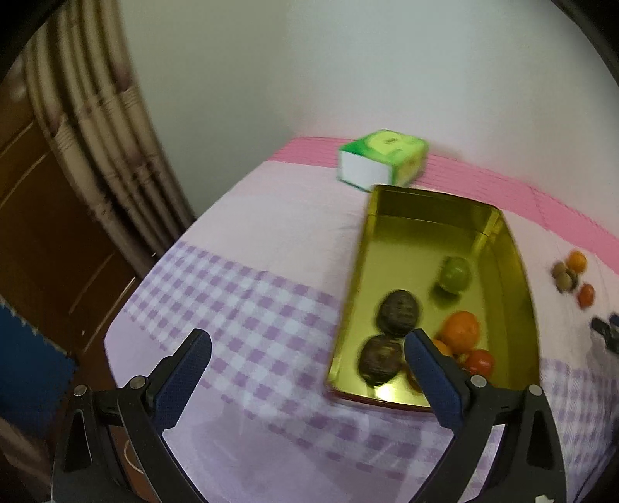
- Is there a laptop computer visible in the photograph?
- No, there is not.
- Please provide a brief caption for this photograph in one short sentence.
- A robotic gripper is positioned above a gold tray holding several round, fruit-like items on a covered surface.
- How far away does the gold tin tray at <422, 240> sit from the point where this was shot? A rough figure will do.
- About 259 millimeters from the camera.
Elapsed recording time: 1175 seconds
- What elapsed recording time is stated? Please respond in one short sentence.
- The stated elapsed recording time is 1175 seconds.
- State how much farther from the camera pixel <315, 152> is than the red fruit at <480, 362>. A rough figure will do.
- by 310 millimeters
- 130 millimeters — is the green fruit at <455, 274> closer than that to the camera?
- nope
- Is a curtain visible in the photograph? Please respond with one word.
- Yes
